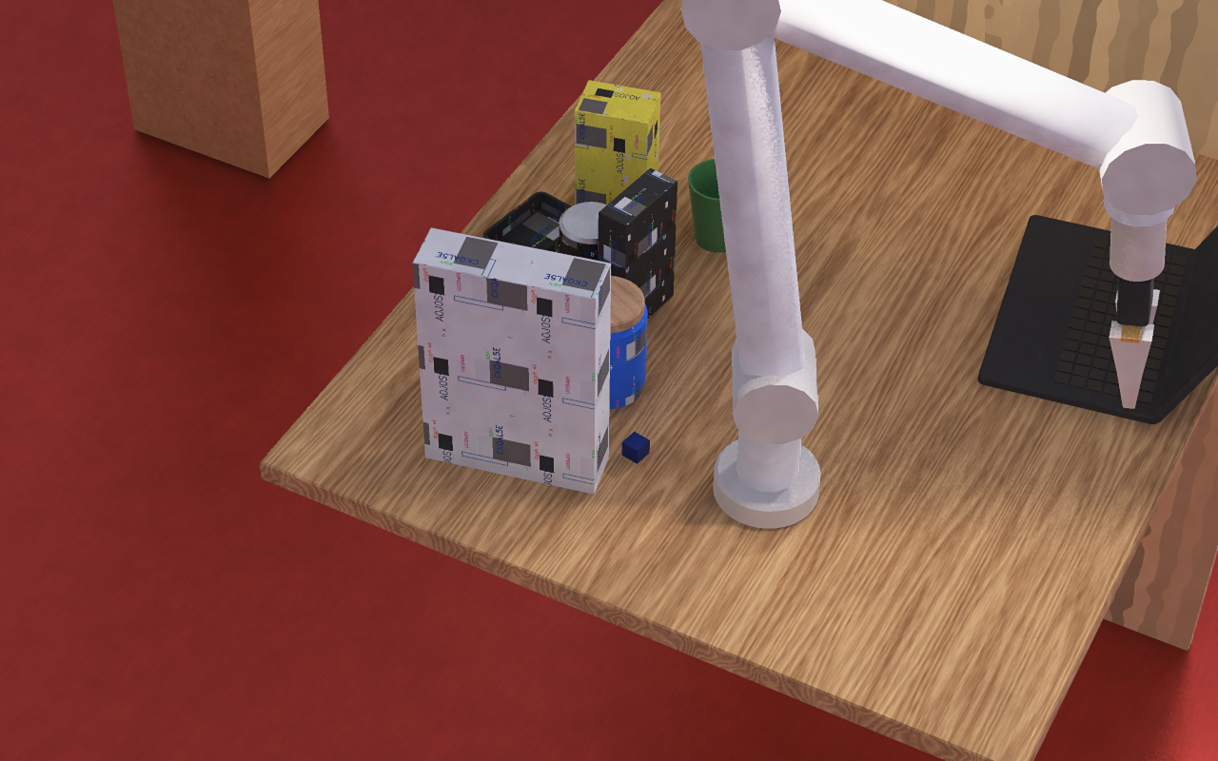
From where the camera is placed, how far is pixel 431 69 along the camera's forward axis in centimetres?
462.5

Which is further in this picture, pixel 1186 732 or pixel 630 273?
pixel 1186 732

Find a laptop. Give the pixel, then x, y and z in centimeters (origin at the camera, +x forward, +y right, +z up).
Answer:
[1078,312], at (278.9, 55.1, 8.0)

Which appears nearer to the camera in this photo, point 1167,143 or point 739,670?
point 1167,143

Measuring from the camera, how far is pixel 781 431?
2463mm

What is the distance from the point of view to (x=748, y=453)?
2.52 meters

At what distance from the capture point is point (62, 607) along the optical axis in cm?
365.0

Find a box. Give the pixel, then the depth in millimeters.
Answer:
(614, 139), 2829 millimeters

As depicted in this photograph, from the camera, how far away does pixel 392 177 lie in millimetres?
4391

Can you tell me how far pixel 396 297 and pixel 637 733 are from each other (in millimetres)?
1030

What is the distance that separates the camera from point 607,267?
2.42 metres

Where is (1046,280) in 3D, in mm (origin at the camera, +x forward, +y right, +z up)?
(2830, 520, 119)

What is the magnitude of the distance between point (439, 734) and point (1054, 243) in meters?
1.21

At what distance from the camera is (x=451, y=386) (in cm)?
253.7

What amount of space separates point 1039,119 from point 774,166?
250 millimetres

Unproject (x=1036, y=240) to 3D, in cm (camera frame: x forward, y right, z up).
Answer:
(288.2, 51.8, 17.0)

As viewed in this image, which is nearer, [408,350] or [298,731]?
[408,350]

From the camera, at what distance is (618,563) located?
99.28 inches
